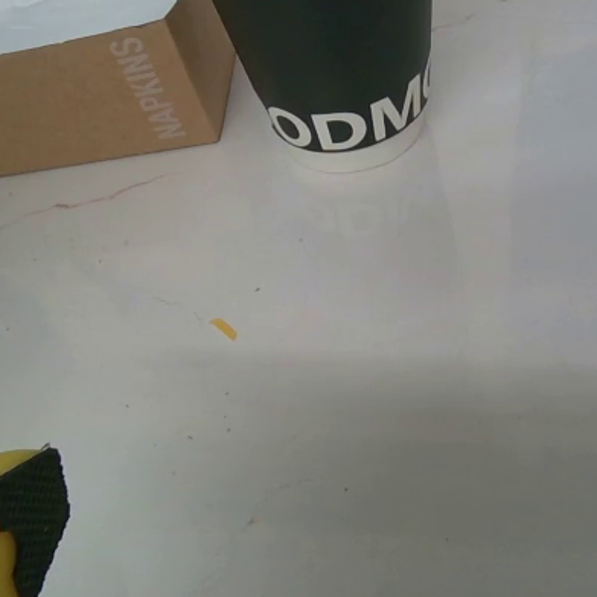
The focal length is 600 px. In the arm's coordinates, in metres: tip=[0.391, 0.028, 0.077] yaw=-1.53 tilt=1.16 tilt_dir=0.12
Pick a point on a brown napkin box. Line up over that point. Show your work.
Brown napkin box: at (44, 87)
Spot straight below the gripper: (395, 575)
Offset right in the picture ≈ -0.126 m
Offset up in the picture ≈ 0.168 m
Picture right, in the arm's axes = (cos(yaw), sin(yaw)) = (cos(-1.53), sin(-1.53)) = (0.041, -0.999)
Picture up, in the arm's axes = (-sin(yaw), cos(yaw)) = (0.999, 0.041)
Move = offset right * picture right + offset up * picture up = -0.126 * (0.041, -0.999) + 0.168 * (0.999, 0.041) = (0.163, 0.133) m
New position = tip + move = (0.391, 0.028) + (0.163, 0.133) = (0.554, 0.161) m
Distance to move = sqrt(0.163^2 + 0.133^2) = 0.210 m
Already lined up (within 0.02 m)? 0.210 >= 0.02, so no
